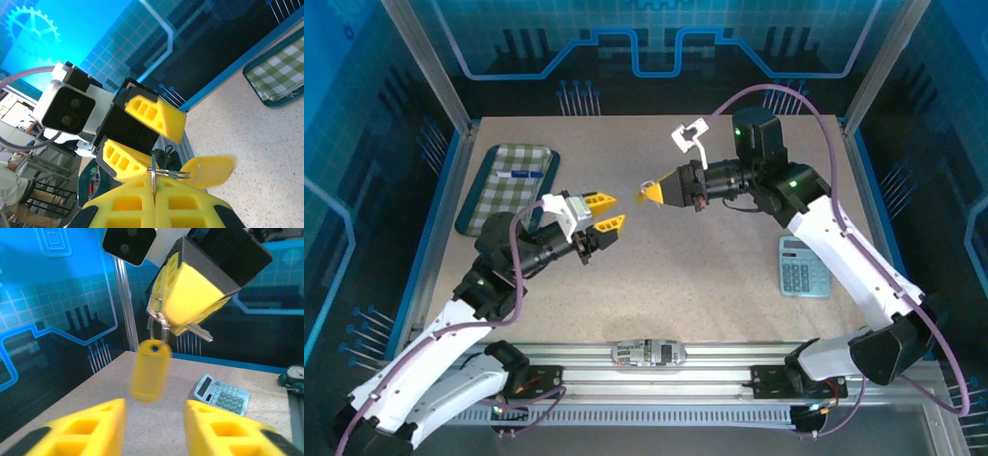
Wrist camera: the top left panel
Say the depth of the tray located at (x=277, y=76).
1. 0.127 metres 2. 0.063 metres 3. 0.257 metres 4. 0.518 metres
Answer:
4. 0.518 metres
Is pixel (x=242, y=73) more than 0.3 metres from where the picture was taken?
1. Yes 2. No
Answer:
1. Yes
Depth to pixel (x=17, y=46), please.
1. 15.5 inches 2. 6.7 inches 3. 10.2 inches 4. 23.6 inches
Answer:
4. 23.6 inches
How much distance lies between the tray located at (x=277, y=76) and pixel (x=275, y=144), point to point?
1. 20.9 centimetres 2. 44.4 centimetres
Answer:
1. 20.9 centimetres
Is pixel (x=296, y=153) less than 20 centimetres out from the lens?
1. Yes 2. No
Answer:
2. No
